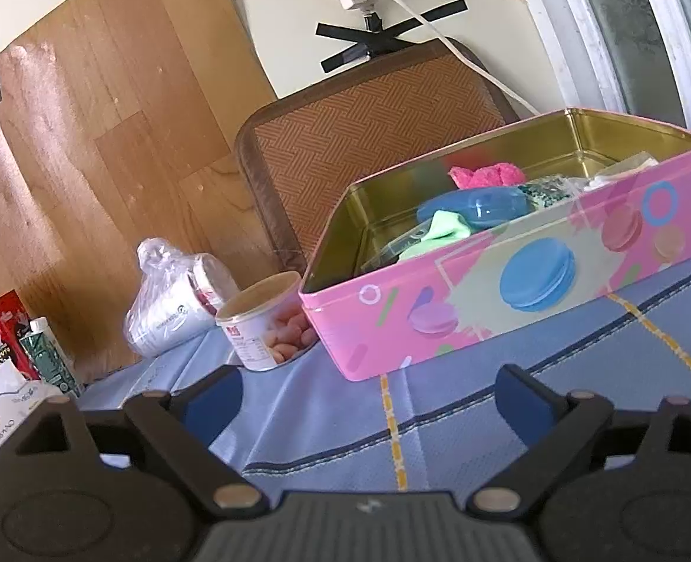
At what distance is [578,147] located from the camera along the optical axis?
467 millimetres

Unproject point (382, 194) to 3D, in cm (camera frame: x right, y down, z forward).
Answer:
(4.4, -10.4, 52.4)

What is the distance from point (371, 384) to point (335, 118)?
37.5 cm

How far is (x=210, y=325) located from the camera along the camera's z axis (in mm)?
521

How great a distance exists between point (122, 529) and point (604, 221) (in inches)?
10.07

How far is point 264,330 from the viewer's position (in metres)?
0.344

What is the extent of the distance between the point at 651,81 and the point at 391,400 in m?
0.531

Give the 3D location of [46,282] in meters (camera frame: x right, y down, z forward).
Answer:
(-0.490, 0.007, 0.594)

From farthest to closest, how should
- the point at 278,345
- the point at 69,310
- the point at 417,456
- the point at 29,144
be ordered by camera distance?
the point at 69,310
the point at 29,144
the point at 278,345
the point at 417,456

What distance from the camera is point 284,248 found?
568mm

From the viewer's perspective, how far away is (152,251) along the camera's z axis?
529 millimetres

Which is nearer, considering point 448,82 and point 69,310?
point 448,82

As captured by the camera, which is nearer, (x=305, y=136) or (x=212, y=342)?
(x=212, y=342)

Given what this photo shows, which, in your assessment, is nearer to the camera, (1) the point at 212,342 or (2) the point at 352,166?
(1) the point at 212,342

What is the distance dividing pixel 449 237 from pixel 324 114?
29.1cm

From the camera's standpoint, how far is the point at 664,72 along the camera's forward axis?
1.288ft

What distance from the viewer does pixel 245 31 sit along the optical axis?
20.24 inches

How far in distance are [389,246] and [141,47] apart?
0.456m

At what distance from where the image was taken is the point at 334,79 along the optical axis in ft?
1.759

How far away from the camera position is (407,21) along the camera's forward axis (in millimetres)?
527

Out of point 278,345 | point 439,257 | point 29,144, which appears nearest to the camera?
point 439,257

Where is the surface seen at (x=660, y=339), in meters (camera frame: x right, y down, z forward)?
(0.164, 0.032, 0.184)

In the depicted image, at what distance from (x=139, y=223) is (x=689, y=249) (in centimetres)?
63.7
